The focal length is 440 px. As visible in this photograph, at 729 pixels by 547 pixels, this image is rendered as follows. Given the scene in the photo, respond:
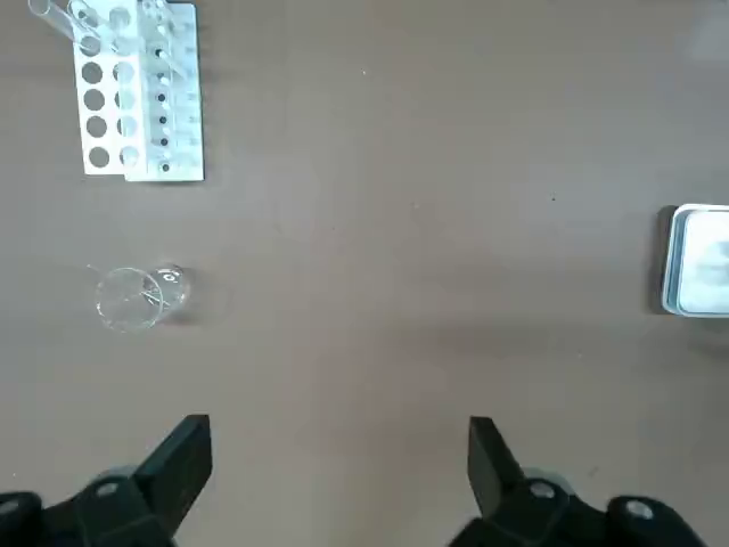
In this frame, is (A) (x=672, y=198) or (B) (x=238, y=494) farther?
(B) (x=238, y=494)

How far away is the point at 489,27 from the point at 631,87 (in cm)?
20.4

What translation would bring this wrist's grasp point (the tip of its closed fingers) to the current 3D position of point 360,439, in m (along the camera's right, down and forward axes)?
(0.000, 0.177, 0.475)

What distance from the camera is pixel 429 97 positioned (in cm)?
57.5

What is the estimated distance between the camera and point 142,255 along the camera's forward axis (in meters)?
0.595

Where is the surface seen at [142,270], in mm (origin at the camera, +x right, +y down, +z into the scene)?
(-301, -12, 593)

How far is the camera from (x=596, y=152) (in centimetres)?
58.7

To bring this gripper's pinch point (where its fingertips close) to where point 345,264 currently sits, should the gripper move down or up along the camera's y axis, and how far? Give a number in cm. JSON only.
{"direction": "up", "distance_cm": 7.1}

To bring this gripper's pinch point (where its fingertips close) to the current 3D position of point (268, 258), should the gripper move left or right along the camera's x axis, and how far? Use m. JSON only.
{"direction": "left", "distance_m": 0.124}

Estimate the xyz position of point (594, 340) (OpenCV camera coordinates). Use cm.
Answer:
(32.0, 8.5, 61.8)

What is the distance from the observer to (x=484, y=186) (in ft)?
1.937

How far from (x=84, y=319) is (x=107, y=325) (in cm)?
3.2

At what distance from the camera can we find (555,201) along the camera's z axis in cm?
59.4

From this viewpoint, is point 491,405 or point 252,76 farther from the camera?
point 491,405

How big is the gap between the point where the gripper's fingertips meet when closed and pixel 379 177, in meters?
0.470

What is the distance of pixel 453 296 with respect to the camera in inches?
23.93

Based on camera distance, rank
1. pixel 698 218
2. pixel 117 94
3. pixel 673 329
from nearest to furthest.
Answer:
pixel 117 94 < pixel 698 218 < pixel 673 329

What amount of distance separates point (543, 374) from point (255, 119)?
52.6cm

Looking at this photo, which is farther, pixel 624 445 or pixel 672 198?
pixel 624 445

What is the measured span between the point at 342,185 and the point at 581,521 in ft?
1.742

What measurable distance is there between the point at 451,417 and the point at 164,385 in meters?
0.408

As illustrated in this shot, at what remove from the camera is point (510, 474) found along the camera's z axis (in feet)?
0.346

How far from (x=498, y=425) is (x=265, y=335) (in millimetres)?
354

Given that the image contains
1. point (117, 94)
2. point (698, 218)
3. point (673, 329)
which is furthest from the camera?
point (673, 329)

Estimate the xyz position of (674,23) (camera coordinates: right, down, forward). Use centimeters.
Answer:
(39.9, -33.2, 56.8)

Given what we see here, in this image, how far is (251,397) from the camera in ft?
2.039

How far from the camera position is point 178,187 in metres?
0.584
